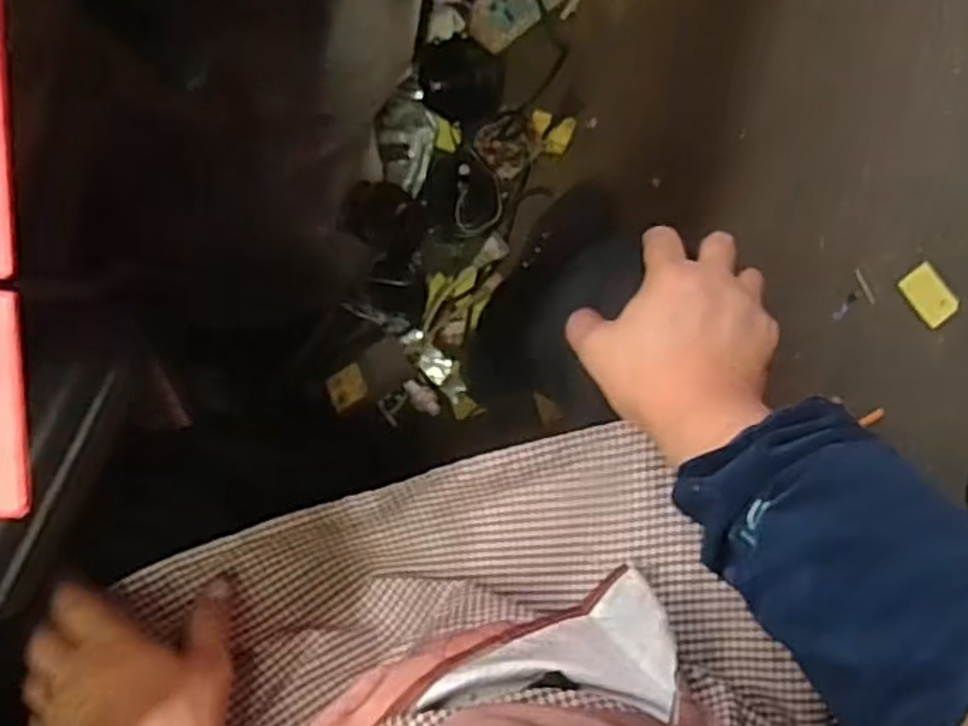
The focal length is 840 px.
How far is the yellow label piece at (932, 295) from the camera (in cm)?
104.0
